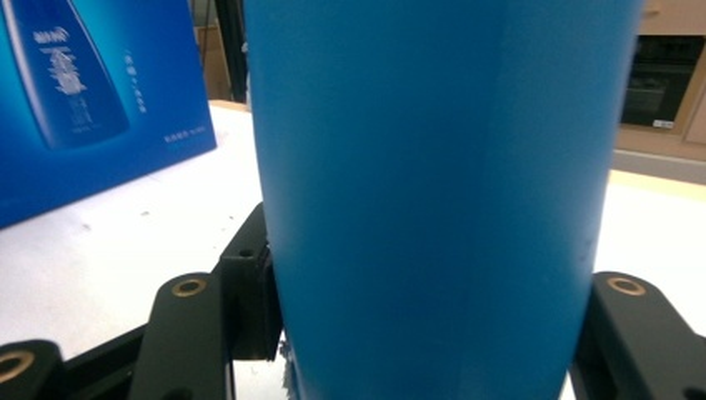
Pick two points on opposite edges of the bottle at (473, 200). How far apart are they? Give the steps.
Physical size ~ 5.3 cm
Edge pixels: (263, 200), (603, 200)
Size in pixels = 603 - 263 = 340 px
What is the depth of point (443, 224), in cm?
4.7
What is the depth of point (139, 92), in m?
0.362
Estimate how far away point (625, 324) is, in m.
0.061
